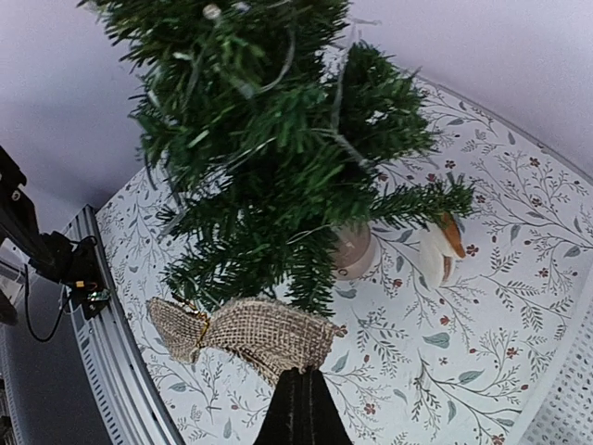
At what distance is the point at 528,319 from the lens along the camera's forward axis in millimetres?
304

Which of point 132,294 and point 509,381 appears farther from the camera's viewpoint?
point 132,294

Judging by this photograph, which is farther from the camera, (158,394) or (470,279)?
(158,394)

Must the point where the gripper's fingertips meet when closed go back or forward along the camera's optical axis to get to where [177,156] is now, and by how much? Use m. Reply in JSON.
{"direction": "forward", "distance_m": 0.036}

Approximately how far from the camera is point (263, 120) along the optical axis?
4.97 inches

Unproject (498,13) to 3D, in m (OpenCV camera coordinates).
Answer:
(0.291, -0.300, 0.325)

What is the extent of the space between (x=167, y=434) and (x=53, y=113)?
648 mm

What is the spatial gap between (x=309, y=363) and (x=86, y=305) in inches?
23.51

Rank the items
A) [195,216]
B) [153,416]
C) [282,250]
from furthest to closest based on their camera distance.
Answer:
[153,416]
[282,250]
[195,216]

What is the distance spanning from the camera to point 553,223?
343 mm

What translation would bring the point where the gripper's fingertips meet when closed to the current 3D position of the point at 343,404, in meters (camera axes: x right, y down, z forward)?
(0.052, 0.166, 0.236)

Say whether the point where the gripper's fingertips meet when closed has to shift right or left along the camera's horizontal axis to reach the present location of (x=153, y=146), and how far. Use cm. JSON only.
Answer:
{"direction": "left", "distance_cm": 6.9}

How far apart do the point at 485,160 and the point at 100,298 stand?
0.708 m

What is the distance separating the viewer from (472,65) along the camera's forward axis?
0.444m

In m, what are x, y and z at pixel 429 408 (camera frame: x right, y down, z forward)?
(0.150, 0.215, 0.297)

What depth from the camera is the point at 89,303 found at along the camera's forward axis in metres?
0.501

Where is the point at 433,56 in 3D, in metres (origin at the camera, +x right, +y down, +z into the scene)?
(0.255, -0.310, 0.504)

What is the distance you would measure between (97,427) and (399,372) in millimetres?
504

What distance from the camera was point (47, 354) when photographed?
1.628ft

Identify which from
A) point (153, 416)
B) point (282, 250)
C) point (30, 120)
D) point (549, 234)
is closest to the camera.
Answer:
point (282, 250)

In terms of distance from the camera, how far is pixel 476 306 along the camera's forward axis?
335mm

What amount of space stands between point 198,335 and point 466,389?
0.331m

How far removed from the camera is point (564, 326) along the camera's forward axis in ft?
0.918

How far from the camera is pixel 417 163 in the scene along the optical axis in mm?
457

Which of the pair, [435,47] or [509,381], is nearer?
[509,381]

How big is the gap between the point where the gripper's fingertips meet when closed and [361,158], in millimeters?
106

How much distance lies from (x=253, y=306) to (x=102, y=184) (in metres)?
0.761
